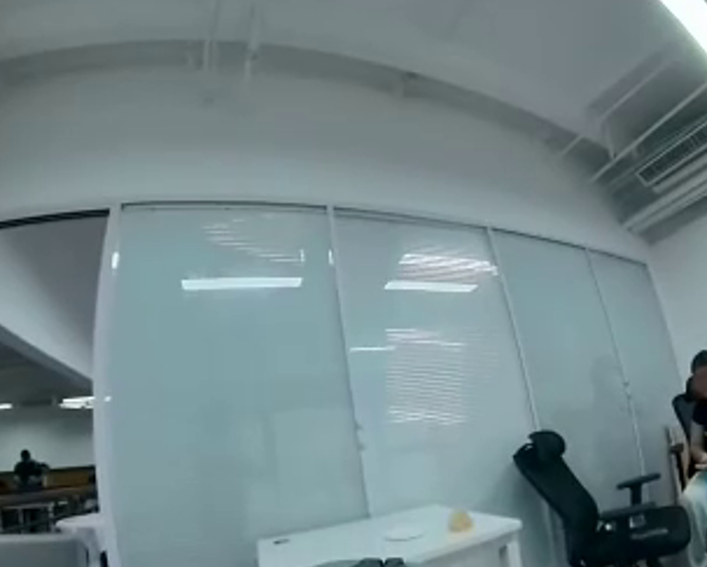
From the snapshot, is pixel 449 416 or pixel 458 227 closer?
pixel 449 416

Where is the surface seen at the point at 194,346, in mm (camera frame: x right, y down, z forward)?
(-679, 243, 1431)

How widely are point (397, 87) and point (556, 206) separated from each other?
1.590 metres

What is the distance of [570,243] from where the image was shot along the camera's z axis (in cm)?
260.0

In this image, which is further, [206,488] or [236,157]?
[236,157]

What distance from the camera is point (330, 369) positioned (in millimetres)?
1555

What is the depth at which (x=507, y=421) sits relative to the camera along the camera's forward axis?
66.74 inches

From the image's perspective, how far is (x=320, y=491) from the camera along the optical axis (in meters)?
1.288

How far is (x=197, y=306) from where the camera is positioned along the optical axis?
4.974 ft

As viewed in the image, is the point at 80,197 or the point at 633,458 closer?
the point at 80,197

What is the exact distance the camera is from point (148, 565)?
96.6cm

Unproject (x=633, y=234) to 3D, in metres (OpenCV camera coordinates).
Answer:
(2.917, -0.685, 3.163)

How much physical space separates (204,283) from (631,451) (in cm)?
294.8

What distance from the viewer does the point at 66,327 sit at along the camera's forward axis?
2.262 metres

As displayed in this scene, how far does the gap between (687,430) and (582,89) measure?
8.870ft

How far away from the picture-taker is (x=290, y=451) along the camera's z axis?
1.338 m

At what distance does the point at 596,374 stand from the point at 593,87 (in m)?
2.338

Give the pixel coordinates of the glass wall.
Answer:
[250,416]
